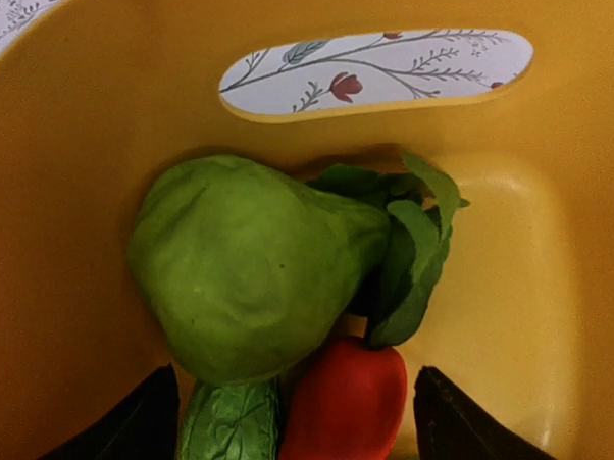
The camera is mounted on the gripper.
Estimate the distance between the fingertips and the yellow tub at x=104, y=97. Measure in centimeters. Digits only.
9.2
